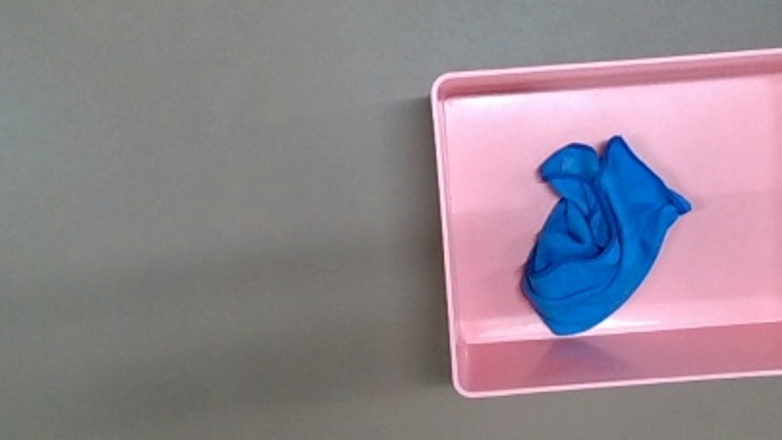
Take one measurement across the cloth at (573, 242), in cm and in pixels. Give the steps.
True span ≈ 14.6 cm
Opposite edges: (525, 294), (646, 166)
Span in the image = √((646 - 525)² + (294 - 166)²) = 176 px
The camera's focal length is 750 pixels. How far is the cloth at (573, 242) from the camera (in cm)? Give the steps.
Distance from the camera = focal length · true span / span in the image = 750 · 14.6 / 176 = 62.2 cm
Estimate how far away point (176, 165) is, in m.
0.637
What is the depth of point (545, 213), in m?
0.640
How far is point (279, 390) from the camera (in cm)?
66.4
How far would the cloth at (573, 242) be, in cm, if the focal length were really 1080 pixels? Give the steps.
Distance from the camera = focal length · true span / span in the image = 1080 · 14.6 / 176 = 89.6 cm
